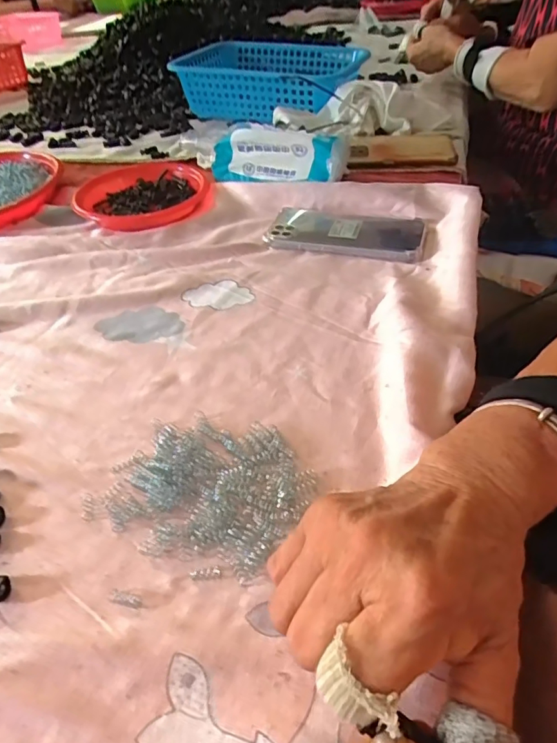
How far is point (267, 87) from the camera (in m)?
0.80
